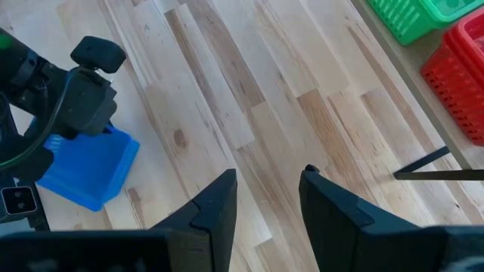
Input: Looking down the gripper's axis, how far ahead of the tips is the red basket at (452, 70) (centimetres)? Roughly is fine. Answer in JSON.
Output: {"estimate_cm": 11}
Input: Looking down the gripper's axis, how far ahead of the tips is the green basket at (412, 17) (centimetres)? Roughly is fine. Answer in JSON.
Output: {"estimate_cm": 14}
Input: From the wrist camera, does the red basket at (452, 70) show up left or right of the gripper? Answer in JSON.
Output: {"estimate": "right"}
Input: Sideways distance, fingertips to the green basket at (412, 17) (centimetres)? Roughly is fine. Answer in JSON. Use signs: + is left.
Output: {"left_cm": -13}
